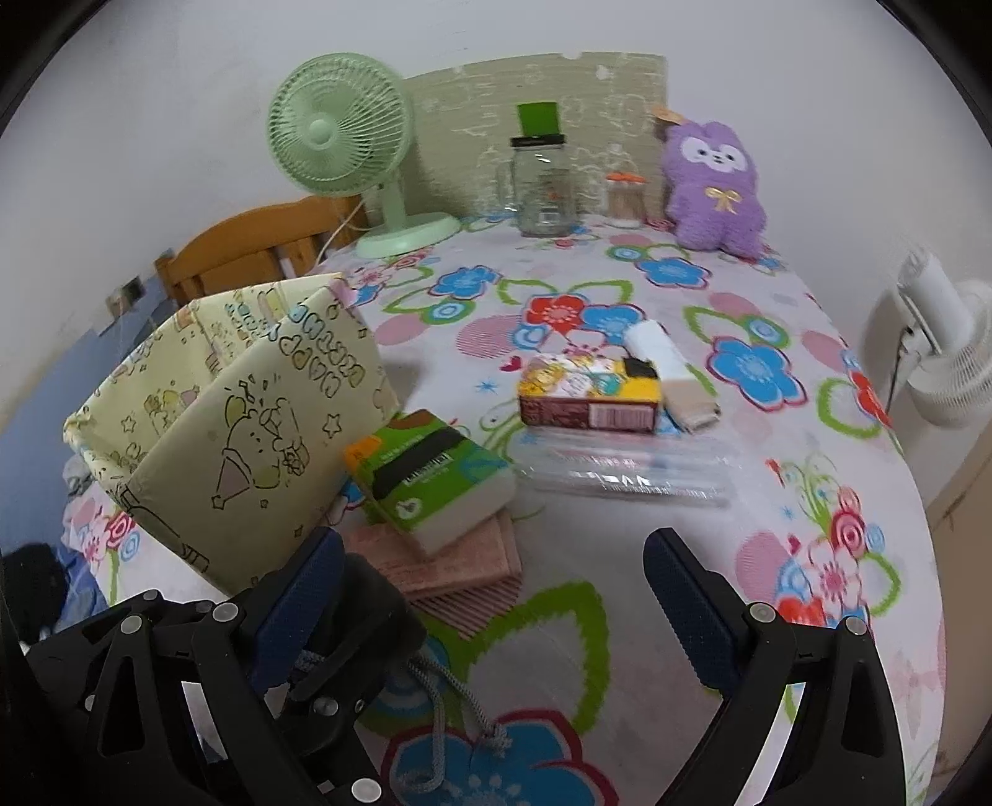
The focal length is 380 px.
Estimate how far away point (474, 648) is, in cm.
13.2
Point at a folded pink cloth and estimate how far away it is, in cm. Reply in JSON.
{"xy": [459, 565], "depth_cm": 15.0}
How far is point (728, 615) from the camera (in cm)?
6.5
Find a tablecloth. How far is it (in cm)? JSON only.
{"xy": [620, 620], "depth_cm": 13.1}
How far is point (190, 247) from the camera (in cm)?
77.7
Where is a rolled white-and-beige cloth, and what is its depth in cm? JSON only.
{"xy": [670, 379], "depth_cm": 20.7}
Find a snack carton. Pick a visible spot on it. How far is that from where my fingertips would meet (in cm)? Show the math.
Where the fingertips would meet: pixel (496, 530), depth ≈ 12.9 cm
Snack carton: pixel (589, 397), depth ≈ 17.5 cm
Forward = object depth - fingertip depth = 17.5 - 12.9 = 4.6 cm
Right of the fingertips ≈ 4.4 cm
Down from the fingertips ≈ -4.9 cm
Total distance = sqrt(forward^2 + right^2 + down^2) = sqrt(4.6^2 + 4.4^2 + (-4.9)^2) = 8.0 cm
